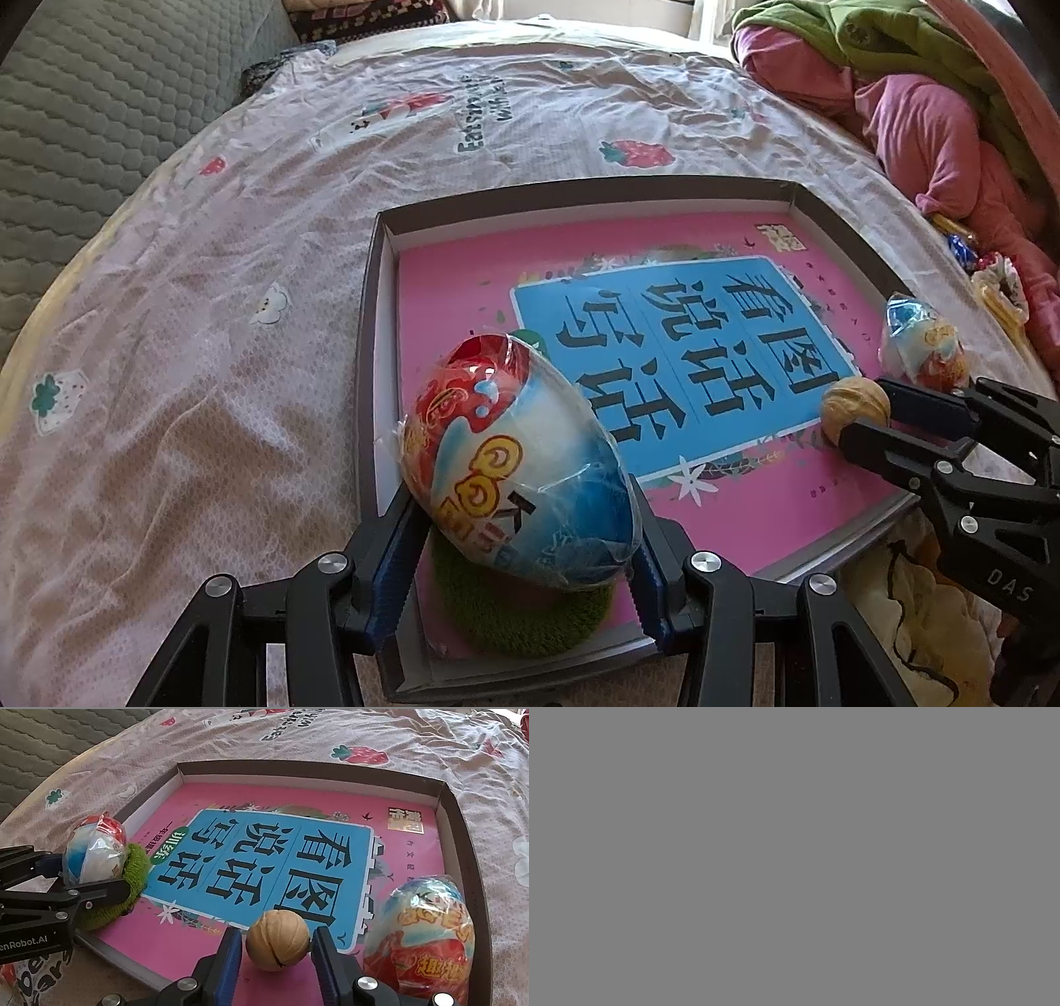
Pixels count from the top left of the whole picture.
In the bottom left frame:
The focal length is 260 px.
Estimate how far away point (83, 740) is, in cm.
53.1
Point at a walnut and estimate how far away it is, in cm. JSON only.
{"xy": [276, 946], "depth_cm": 11.1}
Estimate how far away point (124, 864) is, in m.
0.170
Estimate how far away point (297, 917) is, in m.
0.123
